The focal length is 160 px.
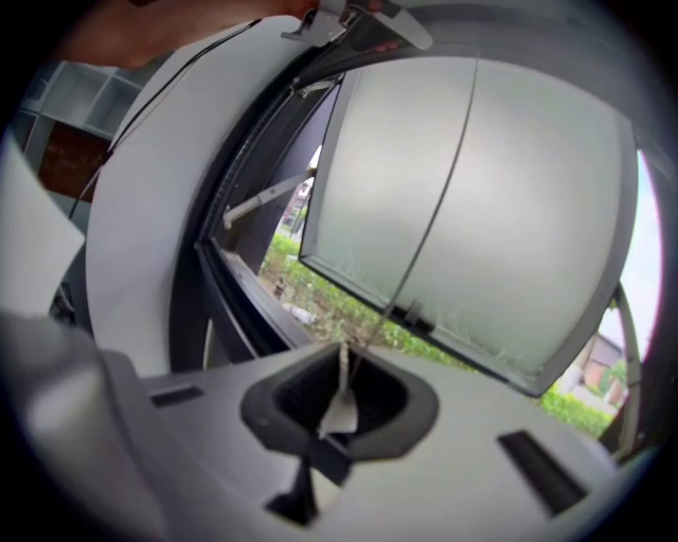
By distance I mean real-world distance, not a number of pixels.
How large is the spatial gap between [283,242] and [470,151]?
2.15 metres

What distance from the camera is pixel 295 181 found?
0.41m

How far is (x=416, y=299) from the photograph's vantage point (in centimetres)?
35.9

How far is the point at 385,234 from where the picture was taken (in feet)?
1.28

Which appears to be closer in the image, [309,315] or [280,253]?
[309,315]

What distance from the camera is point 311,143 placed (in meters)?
0.43

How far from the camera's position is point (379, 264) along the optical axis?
0.41m

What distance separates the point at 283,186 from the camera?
0.40m

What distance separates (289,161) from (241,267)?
12.93 inches

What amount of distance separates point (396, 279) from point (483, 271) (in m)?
0.20

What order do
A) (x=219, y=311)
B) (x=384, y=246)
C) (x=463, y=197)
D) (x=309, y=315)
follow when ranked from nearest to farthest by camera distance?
(x=219, y=311) < (x=463, y=197) < (x=384, y=246) < (x=309, y=315)

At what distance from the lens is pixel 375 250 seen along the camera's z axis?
0.41 metres

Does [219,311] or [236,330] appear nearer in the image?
[236,330]

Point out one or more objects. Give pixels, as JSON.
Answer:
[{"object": "cord", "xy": [428, 234]}]

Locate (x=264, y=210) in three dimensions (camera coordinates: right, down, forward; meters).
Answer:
(-0.234, -0.167, 0.431)

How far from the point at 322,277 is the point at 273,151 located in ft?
1.26

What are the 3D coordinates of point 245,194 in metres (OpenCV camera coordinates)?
(-0.245, -0.181, 0.343)

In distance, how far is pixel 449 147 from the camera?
0.26 metres
